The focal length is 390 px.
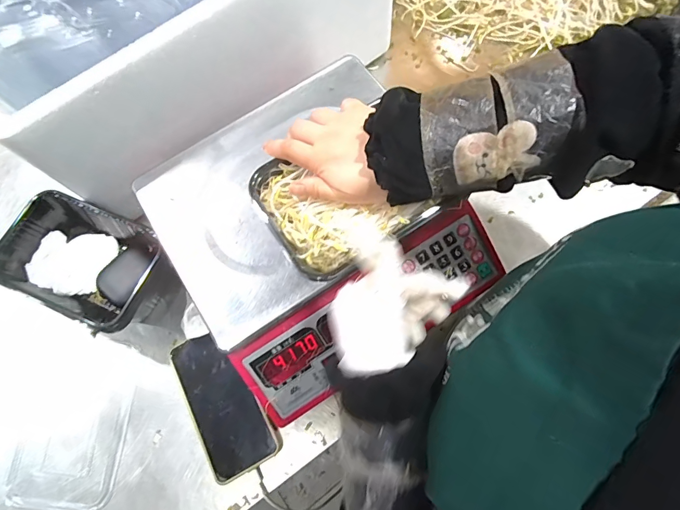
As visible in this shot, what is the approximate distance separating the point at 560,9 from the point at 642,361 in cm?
58.4

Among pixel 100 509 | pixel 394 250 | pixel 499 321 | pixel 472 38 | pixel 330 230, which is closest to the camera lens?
pixel 499 321

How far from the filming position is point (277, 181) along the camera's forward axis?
0.342m

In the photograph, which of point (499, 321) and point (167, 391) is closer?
point (499, 321)

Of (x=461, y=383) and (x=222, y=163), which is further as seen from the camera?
(x=222, y=163)

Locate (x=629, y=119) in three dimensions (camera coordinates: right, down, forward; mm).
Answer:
(175, -82, 239)

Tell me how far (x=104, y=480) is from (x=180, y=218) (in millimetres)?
297

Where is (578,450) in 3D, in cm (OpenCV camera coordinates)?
(10.9, 9.0, 18.0)

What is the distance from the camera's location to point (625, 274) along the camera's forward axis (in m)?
0.200

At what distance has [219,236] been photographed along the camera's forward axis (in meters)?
0.389

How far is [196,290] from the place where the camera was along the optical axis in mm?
374

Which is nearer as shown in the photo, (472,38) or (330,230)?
(330,230)

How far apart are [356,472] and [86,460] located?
12.92 inches

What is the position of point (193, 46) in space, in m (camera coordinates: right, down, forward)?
(-0.146, -0.207, 0.381)

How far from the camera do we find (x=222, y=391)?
433 millimetres

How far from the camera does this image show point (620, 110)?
0.240m

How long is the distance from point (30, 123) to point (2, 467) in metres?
0.371

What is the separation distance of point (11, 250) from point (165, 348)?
0.670 feet

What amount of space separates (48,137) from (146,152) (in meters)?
0.097

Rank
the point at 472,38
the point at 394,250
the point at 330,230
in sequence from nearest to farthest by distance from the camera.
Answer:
the point at 394,250 → the point at 330,230 → the point at 472,38

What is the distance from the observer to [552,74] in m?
0.260

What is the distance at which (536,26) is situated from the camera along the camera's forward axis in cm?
56.6

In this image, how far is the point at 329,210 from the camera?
332 mm
